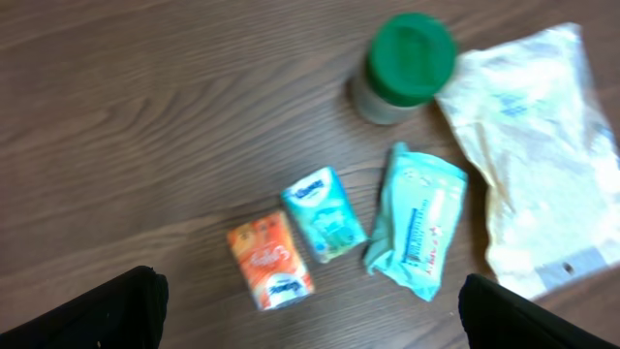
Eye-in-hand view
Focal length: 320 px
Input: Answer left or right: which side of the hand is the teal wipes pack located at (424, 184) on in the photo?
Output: Right
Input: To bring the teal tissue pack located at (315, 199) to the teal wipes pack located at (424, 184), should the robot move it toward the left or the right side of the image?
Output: Right
